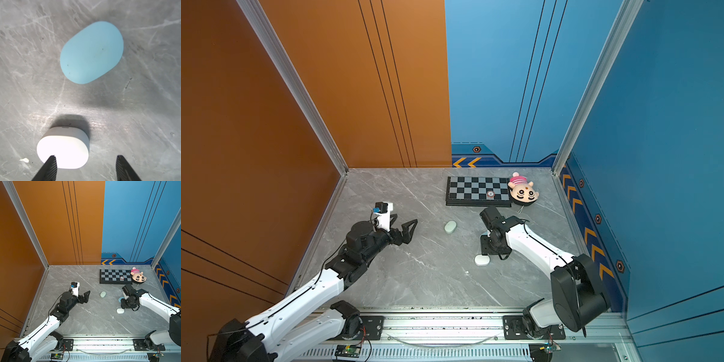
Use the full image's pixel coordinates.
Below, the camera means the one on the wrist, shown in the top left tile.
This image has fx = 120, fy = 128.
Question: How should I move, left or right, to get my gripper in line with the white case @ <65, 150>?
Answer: left

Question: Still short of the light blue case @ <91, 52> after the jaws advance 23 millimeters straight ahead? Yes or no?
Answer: yes

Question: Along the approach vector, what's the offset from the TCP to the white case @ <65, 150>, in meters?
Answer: 0.030

